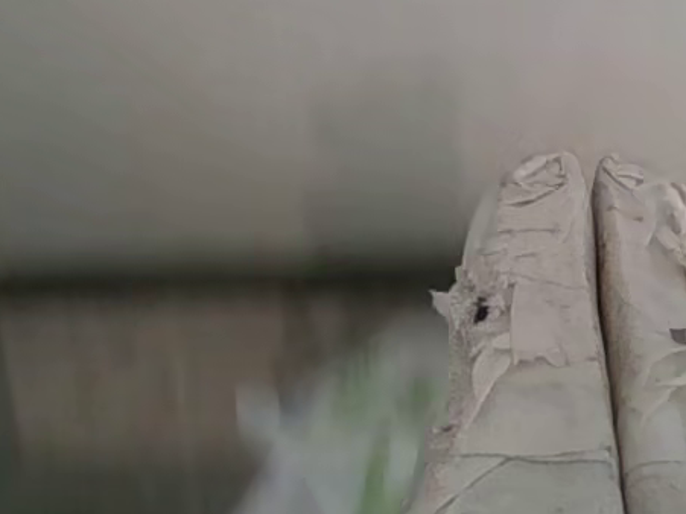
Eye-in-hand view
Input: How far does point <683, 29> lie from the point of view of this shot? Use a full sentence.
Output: Looking through the camera, point <683, 29> is about 430 millimetres away.
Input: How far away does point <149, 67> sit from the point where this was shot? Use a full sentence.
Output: From the viewpoint of this photo, point <149, 67> is 486 millimetres away.
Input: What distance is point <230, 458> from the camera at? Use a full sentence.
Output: In this image, the depth of point <230, 458> is roughly 725 millimetres.
